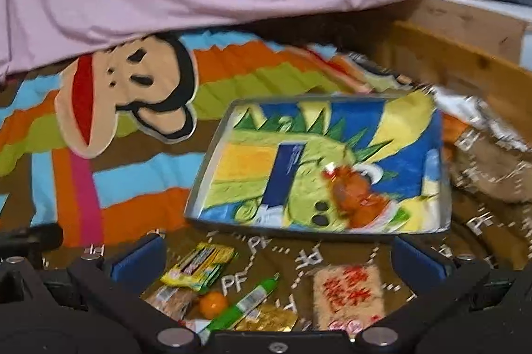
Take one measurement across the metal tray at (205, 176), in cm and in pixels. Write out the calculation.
Actual size ≈ 36.5 cm
Edges: (199, 171), (443, 160)
Apparent size = sqrt((443 - 199)^2 + (171 - 160)^2) = 244 px
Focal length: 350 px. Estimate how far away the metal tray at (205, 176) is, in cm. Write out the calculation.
Distance = focal length * actual size / apparent size = 350 * 36.5 / 244 = 52.4 cm
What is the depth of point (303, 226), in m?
0.46
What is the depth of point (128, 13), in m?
0.67
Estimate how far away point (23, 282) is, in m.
0.07
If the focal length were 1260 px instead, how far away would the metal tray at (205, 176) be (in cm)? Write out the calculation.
Distance = focal length * actual size / apparent size = 1260 * 36.5 / 244 = 188.5 cm
